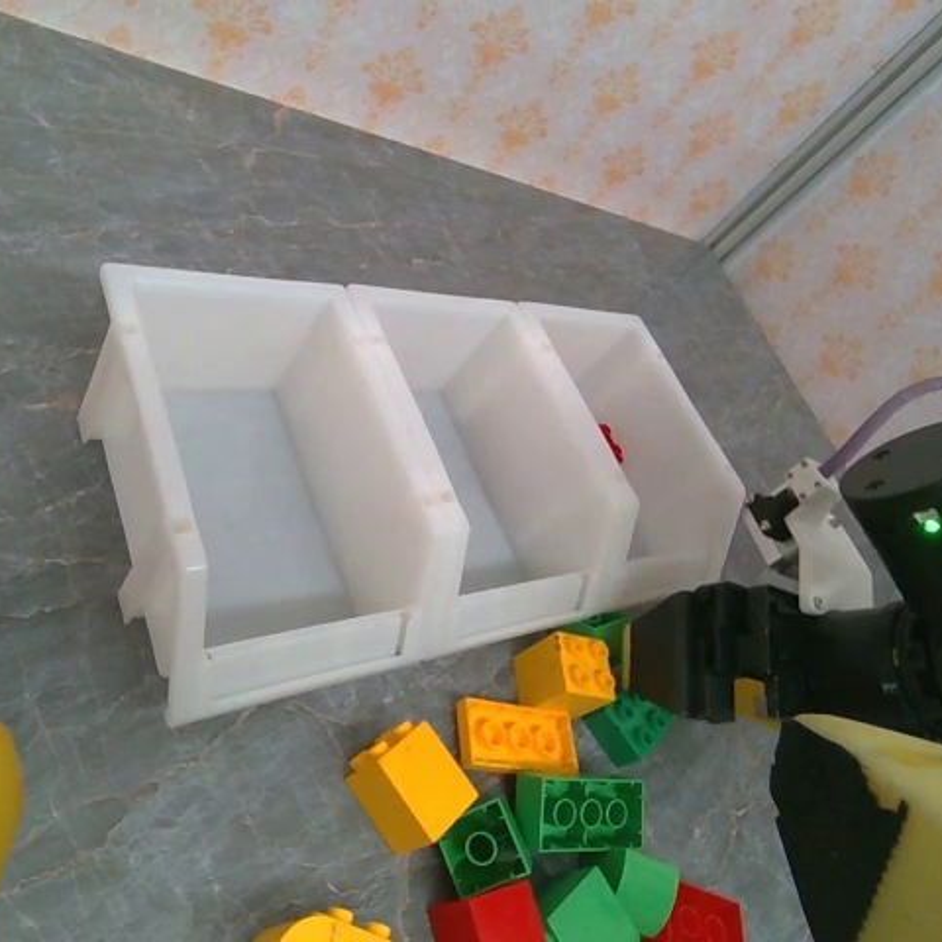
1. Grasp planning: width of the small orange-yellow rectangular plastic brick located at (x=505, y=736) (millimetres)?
31 millimetres, roughly.
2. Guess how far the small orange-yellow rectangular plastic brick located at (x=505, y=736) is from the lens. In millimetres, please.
368 millimetres from the camera.
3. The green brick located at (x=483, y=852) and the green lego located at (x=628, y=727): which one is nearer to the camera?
I'd say the green brick.
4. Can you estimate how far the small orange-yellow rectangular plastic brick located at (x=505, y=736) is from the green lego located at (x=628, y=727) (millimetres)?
Somewhere around 78 millimetres.
